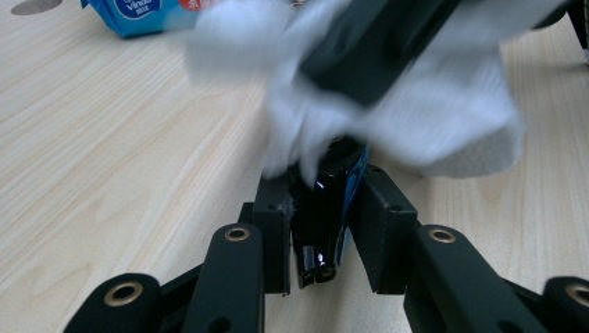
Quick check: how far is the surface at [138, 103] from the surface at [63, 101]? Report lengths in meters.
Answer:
0.056
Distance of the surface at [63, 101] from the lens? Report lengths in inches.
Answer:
8.4
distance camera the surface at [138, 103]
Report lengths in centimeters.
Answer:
21.0
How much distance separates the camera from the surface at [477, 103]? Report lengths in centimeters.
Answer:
7.4
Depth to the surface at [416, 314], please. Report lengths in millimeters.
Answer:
67
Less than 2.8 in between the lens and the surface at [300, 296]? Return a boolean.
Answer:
false
